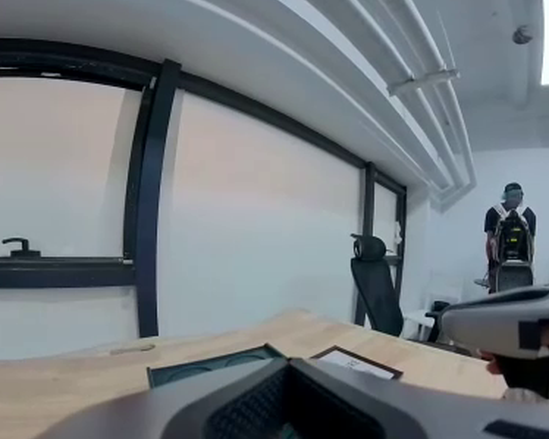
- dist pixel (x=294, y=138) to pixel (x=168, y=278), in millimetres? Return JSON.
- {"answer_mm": 1064}
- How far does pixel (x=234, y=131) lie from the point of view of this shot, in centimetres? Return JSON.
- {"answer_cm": 109.4}
